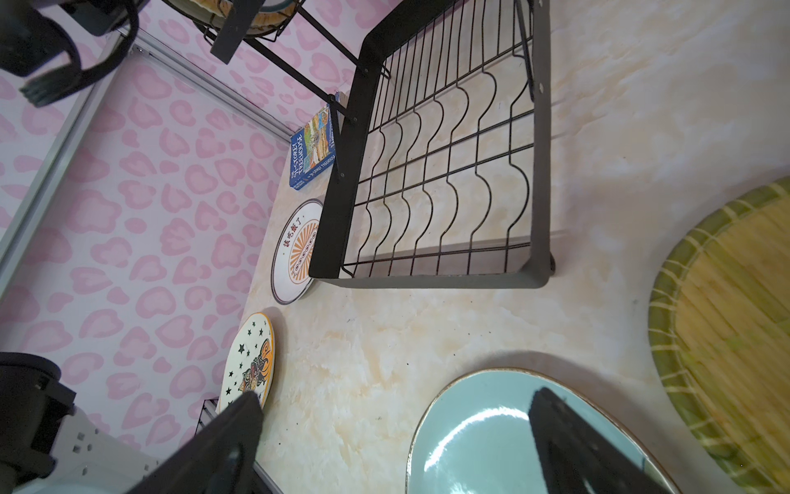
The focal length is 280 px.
Operator: If the robot picked up the green-yellow woven plate at 720,297, which horizontal direction would it need to carry it to reach the teal plate at 473,451?
Robot: Left.
Operator: Hey, if I want the gripper to keep clear of the teal plate at 473,451, should it head down or up in the picture?
Robot: Up.
Operator: which way does the teal plate at 473,451 move in the image to get to the green-yellow woven plate at 720,297, up or down?
Robot: Up.
